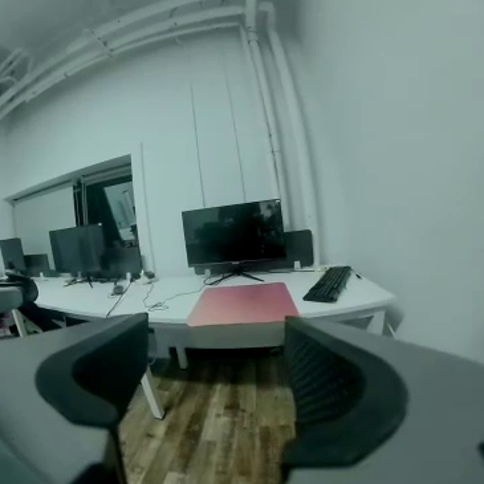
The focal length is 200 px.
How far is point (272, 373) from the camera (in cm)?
126.8
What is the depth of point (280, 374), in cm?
123.8
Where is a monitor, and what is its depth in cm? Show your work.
Location: (242, 232)
Endpoints: (186, 240), (283, 228)
Size in pixels = √((283 - 186)² + (240 - 228)²) = 98 px
True size ≈ 61.6 cm
Distance = focal length · true size / size in pixels = 200 · 61.6 / 98 = 125.7 cm
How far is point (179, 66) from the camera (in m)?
1.518
